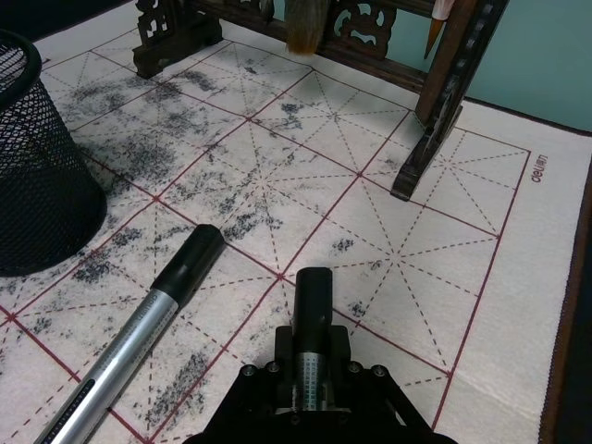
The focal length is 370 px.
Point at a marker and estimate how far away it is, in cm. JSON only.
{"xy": [183, 273], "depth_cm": 18.9}
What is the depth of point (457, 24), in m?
0.198
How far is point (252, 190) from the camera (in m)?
0.244
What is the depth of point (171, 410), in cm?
16.3
